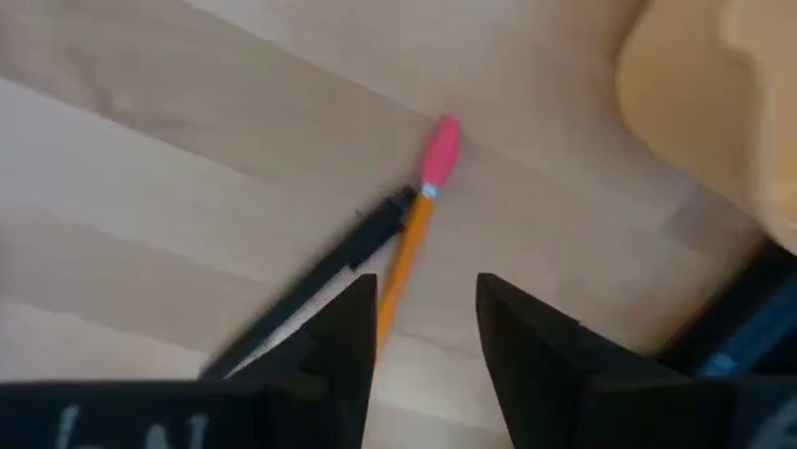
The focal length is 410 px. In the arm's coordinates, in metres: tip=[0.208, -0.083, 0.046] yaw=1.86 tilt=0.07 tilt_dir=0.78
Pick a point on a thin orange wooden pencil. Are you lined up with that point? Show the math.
Thin orange wooden pencil: pixel (443, 145)
Going straight down, the gripper lands at: (421, 211)
Error right in the picture ≈ 0.008 m
Error up in the picture ≈ 0.026 m
Picture right, in the arm's axes = (cos(yaw), sin(yaw)) = (cos(1.86), sin(1.86)) = (-0.285, 0.958)
Picture up, in the arm's axes = (-sin(yaw), cos(yaw)) = (-0.958, -0.285)
Move = error right × picture right + error up × picture up = 0.008 × (-0.285, 0.958) + 0.026 × (-0.958, -0.285) = (-0.027, 0.000) m
Goal = tip + move = (0.208, -0.083) + (-0.027, 0.000) = (0.181, -0.083) m
Length of the move = √((-0.027)² + 0.000²) = 0.027 m
Lined up (within 0.02 m)? 0.027 ≥ 0.02, so no
